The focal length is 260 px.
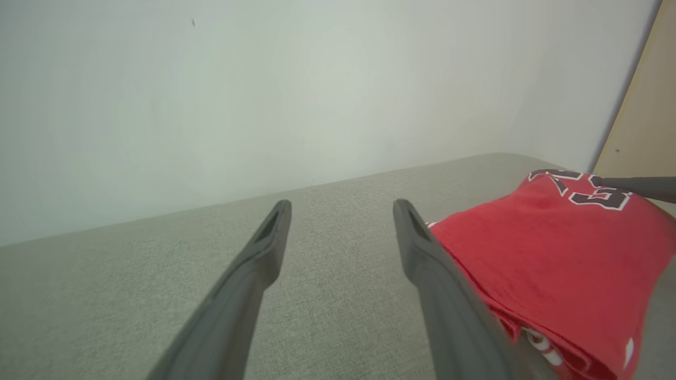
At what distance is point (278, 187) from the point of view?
1.813 feet

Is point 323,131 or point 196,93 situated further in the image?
point 323,131

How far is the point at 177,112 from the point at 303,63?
0.783ft

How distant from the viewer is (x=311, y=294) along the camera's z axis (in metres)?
0.211

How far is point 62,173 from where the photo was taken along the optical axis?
39.1 centimetres

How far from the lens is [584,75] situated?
79.6 cm

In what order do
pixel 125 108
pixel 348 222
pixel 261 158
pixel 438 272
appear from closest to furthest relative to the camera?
pixel 438 272 < pixel 348 222 < pixel 125 108 < pixel 261 158

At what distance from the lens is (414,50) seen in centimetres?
54.4

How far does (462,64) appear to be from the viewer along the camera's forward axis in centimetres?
60.4

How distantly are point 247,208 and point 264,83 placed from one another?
9.95 inches

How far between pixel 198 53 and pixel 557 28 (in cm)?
89.8

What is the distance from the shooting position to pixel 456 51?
1.914 feet

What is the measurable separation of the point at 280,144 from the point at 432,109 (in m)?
0.383

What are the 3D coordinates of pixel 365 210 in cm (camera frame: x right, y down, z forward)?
(3.5, 1.2, 33.1)

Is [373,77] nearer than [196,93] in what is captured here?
No

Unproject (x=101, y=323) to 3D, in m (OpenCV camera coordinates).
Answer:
(-0.181, 0.094, 0.185)

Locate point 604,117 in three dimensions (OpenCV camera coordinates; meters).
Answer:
(1.065, -0.332, 0.964)

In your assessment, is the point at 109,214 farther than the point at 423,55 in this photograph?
No

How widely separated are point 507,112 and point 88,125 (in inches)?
37.79

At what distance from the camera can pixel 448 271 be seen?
0.244 feet

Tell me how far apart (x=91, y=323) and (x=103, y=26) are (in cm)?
40.8

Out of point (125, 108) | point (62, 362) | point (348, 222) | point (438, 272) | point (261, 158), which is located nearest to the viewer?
point (438, 272)

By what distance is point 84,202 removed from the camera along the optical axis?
0.421 meters
